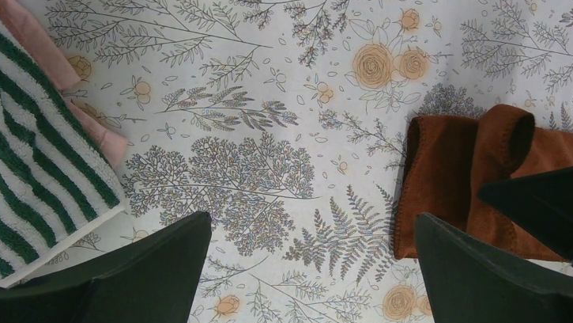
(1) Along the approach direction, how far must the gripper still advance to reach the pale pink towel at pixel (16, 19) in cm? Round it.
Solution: 13 centimeters
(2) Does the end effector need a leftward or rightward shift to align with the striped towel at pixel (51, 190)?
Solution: Left
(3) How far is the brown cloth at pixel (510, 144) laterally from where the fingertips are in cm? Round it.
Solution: Right by 15 centimeters
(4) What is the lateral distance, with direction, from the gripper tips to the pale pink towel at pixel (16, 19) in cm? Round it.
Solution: Left by 19 centimeters
